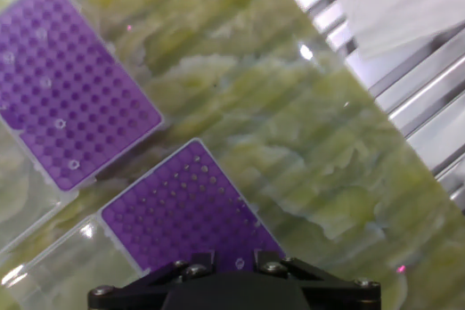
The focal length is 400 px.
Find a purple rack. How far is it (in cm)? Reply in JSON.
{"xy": [66, 97], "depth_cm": 26.2}
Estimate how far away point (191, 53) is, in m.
0.311
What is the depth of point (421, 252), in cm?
31.3
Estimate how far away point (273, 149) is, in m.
0.311
